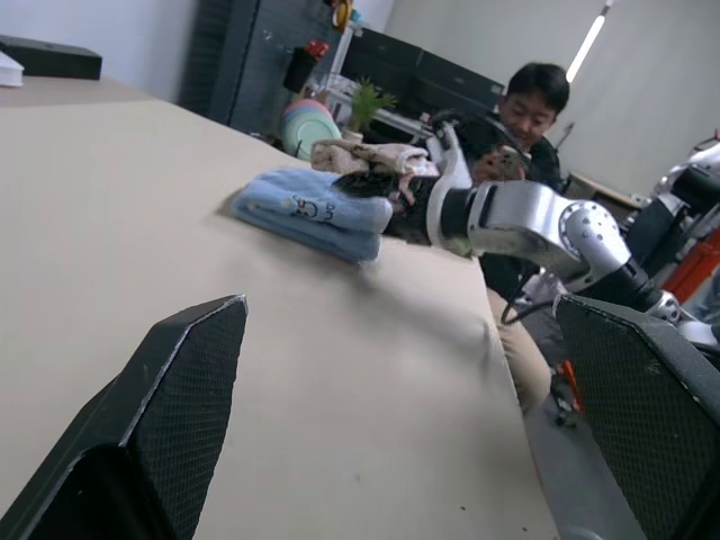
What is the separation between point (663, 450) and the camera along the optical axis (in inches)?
2.67

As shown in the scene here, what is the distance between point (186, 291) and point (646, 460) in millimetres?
298

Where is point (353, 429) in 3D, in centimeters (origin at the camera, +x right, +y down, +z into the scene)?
(-0.3, 9.3, 25.9)

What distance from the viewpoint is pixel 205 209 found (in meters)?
0.452

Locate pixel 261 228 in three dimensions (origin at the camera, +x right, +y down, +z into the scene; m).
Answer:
(-0.103, -0.045, 0.465)

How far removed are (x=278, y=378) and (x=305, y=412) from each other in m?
0.029

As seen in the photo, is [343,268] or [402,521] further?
[343,268]

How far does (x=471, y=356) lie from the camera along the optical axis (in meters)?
0.396

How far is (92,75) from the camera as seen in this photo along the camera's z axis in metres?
0.725

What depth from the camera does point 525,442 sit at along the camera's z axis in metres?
0.316

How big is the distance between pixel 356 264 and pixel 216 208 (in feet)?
0.521

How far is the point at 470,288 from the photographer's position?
54.6cm

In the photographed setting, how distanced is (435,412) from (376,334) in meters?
0.085

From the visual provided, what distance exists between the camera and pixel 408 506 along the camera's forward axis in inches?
8.91

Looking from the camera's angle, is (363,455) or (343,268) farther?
(343,268)

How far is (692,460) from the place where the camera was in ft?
0.205

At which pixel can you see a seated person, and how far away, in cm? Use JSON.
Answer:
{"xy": [520, 123], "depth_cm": 126.0}

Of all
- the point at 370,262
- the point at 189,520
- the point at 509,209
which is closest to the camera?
the point at 189,520
